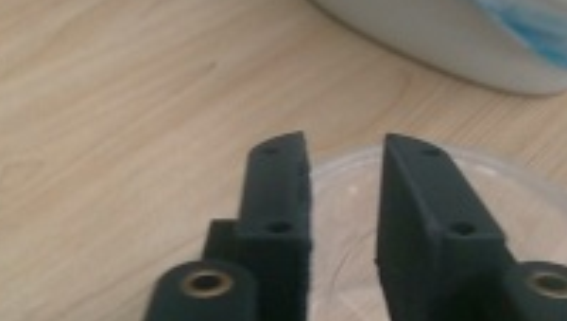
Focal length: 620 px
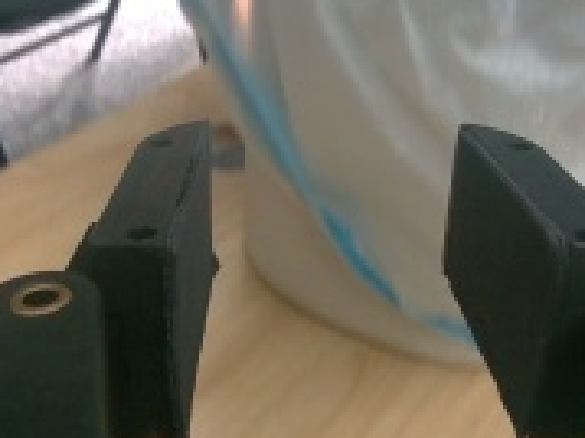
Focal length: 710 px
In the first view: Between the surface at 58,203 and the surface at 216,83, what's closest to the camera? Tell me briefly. Closer: the surface at 58,203
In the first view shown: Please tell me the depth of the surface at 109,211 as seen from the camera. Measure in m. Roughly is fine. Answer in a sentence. I'd estimate 0.24 m.
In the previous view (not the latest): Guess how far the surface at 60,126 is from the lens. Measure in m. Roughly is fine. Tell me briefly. About 0.26 m from the camera.
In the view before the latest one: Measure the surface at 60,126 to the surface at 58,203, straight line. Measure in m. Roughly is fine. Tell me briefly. 0.04 m or so.
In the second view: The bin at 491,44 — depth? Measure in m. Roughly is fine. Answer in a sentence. I'd say 0.22 m.
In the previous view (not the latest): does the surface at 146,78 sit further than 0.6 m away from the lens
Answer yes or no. No
